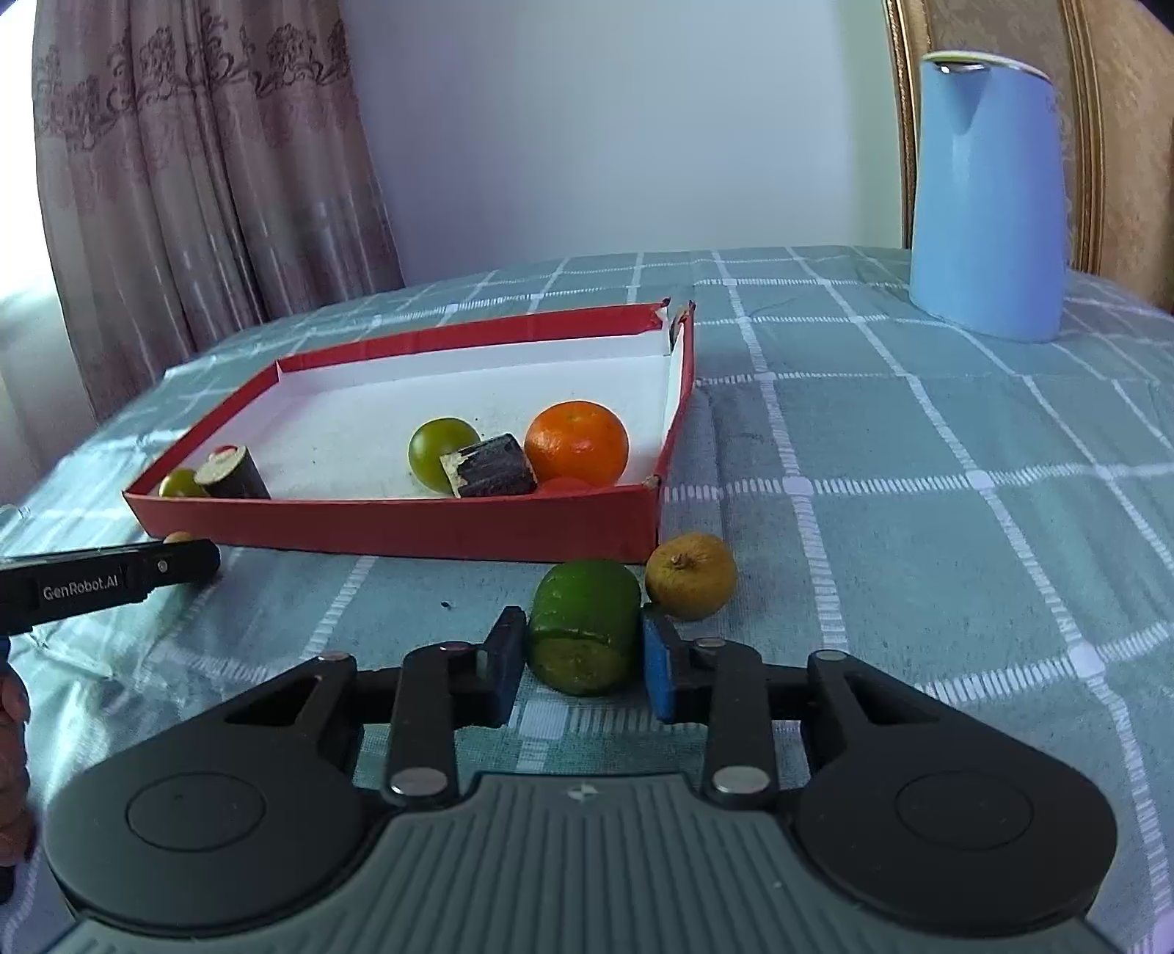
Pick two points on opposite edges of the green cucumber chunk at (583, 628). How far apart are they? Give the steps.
Physical size ≈ 3.7 cm
Endpoints: (579, 696), (588, 560)
Apparent size = √((588 - 579)² + (696 - 560)²) = 136 px
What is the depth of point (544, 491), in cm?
19.9
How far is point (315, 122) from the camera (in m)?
0.999
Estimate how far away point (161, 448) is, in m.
0.384
